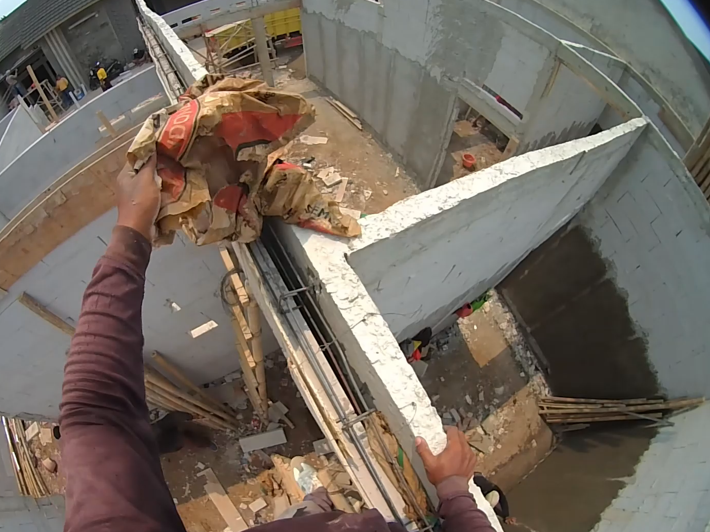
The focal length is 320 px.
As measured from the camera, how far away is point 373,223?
29.75 inches

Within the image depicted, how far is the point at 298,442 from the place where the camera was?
12.829 ft

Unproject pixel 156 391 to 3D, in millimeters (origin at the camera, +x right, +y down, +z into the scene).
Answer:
(-1821, 1159, 2338)

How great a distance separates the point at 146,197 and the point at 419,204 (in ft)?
2.085

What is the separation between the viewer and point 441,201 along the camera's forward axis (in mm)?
812

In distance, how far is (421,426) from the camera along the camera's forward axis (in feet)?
1.825

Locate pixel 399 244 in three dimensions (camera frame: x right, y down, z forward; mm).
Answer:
(117, -56, 813)

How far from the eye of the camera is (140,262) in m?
0.320

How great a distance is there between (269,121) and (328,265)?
0.330m

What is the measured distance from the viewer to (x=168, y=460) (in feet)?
11.678

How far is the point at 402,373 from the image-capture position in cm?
60.4

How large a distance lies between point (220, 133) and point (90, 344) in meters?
0.366

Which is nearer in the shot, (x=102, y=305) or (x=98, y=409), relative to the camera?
(x=98, y=409)

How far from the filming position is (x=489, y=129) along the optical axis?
27.973ft

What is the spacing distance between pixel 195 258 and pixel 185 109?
1.608 m

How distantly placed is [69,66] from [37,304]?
40.317 feet

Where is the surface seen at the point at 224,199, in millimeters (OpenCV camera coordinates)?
(-285, -154, 653)

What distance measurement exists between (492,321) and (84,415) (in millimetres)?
5676

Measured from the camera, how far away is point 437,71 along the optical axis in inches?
177.13
